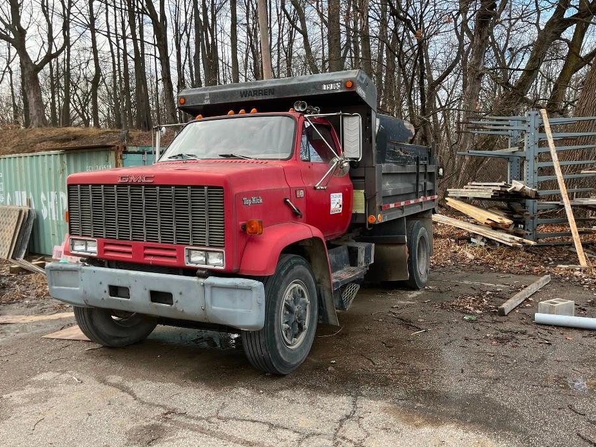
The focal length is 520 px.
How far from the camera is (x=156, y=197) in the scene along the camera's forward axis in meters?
4.46

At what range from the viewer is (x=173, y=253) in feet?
14.5

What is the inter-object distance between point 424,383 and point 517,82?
48.3 feet

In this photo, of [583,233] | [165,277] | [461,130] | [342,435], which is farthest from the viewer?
[461,130]

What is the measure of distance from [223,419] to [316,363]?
4.57 feet

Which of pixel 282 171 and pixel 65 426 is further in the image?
pixel 282 171

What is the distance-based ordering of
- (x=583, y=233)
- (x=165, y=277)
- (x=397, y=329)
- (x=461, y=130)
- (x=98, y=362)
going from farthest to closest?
(x=461, y=130), (x=583, y=233), (x=397, y=329), (x=98, y=362), (x=165, y=277)

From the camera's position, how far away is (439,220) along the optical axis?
1186cm

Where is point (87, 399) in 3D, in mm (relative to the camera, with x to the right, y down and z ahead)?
(-1690, 1413, 4218)

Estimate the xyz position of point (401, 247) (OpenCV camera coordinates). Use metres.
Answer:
(1.49, 0.34, 7.52)

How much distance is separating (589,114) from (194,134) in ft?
36.1

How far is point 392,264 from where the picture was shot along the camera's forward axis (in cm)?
758

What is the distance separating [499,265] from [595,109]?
18.7 ft

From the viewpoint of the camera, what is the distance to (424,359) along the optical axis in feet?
16.6

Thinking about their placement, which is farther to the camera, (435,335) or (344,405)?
(435,335)

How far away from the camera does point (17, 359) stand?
5237mm

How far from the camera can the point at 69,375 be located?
15.6 feet

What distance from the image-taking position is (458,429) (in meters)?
3.63

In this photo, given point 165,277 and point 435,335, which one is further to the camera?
point 435,335

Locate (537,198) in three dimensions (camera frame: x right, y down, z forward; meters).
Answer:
(4.93, -0.53, 10.74)

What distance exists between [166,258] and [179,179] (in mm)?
694

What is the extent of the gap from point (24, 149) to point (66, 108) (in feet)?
43.2

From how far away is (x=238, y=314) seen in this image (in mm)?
4036
